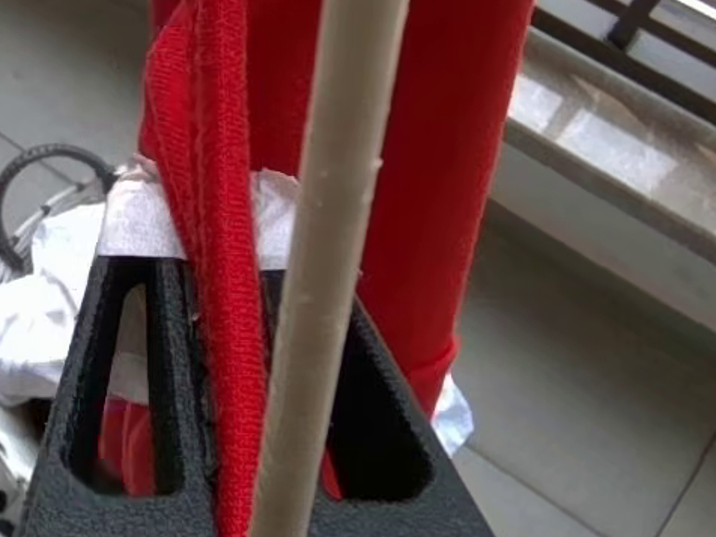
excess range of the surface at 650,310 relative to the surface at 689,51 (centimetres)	23.2
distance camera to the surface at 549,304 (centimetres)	121.0
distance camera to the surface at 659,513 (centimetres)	115.5
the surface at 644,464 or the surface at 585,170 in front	surface at 585,170
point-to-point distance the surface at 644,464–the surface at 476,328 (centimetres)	22.5
